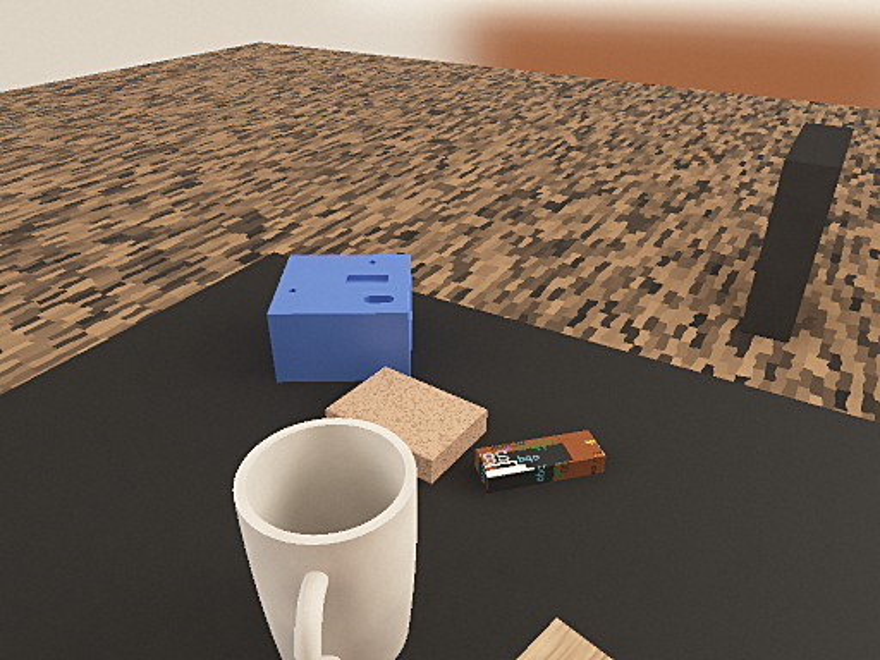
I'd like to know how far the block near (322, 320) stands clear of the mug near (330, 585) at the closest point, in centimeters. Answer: 18.0
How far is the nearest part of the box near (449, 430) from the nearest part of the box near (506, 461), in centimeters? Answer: 1.3
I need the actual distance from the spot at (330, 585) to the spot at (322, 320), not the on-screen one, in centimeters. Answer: 26.3
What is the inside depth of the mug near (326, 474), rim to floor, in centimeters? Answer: 9.7
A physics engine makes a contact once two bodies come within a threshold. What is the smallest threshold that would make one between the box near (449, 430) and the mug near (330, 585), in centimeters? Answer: 7.6
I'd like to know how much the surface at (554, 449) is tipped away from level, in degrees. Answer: 0
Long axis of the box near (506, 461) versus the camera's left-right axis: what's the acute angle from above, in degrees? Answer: 14
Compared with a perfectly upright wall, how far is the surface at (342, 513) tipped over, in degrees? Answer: 4
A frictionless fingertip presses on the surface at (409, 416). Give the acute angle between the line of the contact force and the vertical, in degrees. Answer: 0
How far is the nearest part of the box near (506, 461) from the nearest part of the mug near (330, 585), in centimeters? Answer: 8.8
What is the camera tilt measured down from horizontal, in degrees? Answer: 31
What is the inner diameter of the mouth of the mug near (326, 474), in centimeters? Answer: 7.0
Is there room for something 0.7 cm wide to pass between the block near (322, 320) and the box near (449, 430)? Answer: yes
